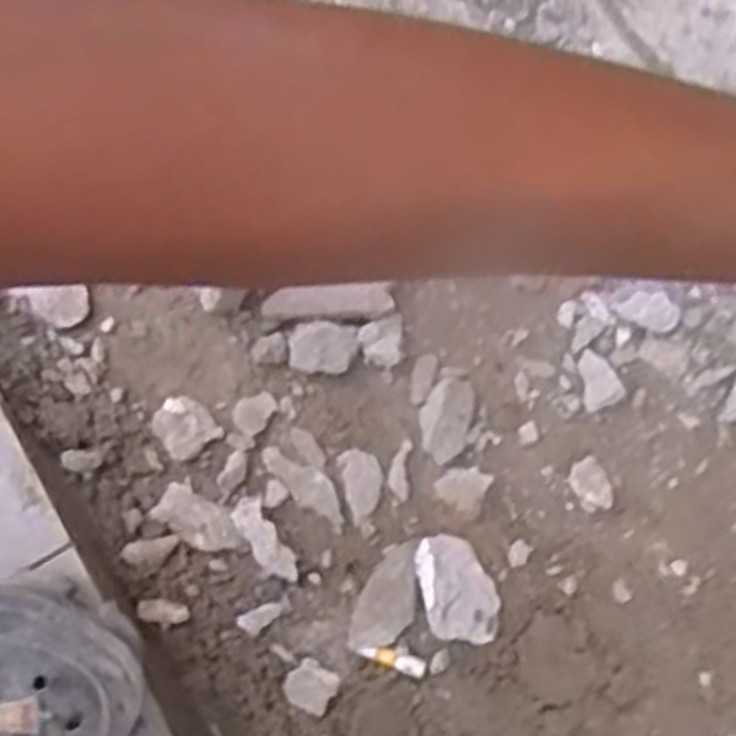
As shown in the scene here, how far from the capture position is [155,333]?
0.508 m

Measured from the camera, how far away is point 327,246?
0.719ft

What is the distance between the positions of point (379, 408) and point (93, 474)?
14.4 centimetres

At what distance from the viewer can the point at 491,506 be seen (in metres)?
0.476

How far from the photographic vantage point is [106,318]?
504mm

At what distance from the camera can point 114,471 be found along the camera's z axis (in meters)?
0.493

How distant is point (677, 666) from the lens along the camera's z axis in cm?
45.9

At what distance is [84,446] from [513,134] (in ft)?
1.122

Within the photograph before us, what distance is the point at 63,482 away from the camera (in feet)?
1.575

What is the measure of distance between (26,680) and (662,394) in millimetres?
308

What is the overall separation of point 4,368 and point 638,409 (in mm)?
306

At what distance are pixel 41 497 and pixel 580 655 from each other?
25.9 centimetres

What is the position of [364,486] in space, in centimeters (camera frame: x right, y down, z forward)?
(-0.2, 5.7, 48.1)

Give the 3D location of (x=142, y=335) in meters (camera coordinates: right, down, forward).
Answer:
(-0.116, -0.017, 0.509)

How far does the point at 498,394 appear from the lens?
0.479 m

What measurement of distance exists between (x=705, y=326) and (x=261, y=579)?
0.803 ft

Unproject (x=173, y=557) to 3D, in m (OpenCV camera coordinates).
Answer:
(-0.094, 0.091, 0.482)

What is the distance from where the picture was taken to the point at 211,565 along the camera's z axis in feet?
1.590
